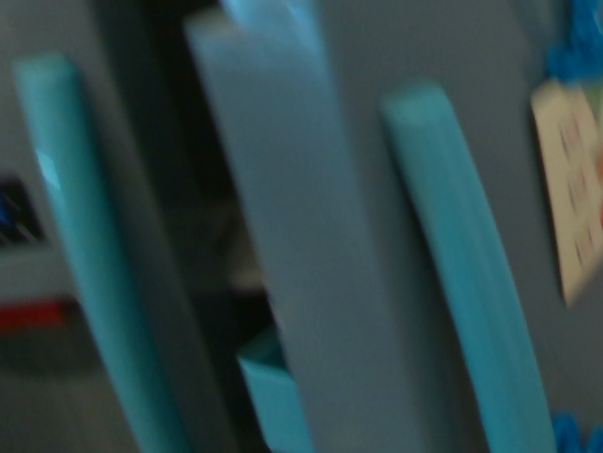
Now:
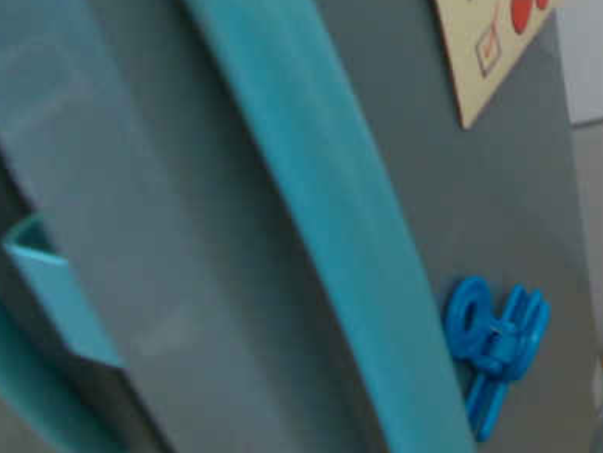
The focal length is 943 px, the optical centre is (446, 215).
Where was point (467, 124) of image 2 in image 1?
[567, 301]
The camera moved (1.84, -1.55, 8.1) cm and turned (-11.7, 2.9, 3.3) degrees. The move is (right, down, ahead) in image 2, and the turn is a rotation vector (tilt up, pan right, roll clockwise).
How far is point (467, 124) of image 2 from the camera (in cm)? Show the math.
Match in image 1: (567, 301)
Lens distortion: small
Without the rotation = (567, 301) rotated by (11.7, -2.9, -3.3) degrees = (518, 102)
Disparity in x = 518 - 467 = 51 px
Pixels from centre = 518 - 446 = 72 px
Depth = (focal length * move right - pixels from centre * move ahead) / disparity = (943 * 1.84 - 72 * 8.1) / 51 = (1735.12 - 583.2) / 51 = 1151.92 / 51 = 22.6 cm
